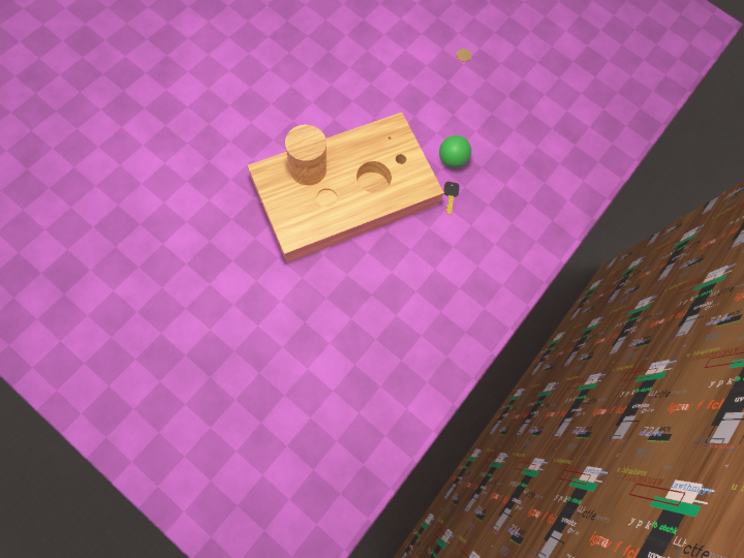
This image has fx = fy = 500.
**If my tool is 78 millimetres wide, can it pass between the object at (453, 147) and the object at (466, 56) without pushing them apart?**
yes

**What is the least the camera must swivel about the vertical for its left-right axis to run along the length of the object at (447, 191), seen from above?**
approximately 81°

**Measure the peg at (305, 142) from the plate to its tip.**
approximately 61 millimetres

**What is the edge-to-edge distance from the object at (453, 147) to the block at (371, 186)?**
approximately 25 millimetres

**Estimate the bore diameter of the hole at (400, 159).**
approximately 14 millimetres

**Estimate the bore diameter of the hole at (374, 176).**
approximately 45 millimetres

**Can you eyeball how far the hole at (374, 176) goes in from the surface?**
approximately 29 millimetres

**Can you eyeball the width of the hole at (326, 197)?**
approximately 25 millimetres

